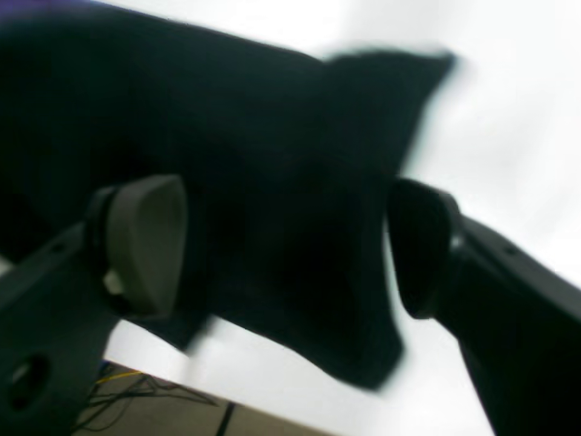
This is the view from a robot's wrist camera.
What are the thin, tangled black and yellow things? Cables
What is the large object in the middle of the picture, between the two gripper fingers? A dark piece of cloth
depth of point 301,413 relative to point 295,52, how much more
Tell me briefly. Just about 1.1 inches.
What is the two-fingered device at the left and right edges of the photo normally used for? Gripping and picking things up
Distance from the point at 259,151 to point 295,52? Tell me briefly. About 2.3 inches apart.
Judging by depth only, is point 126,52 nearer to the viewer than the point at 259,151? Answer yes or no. yes
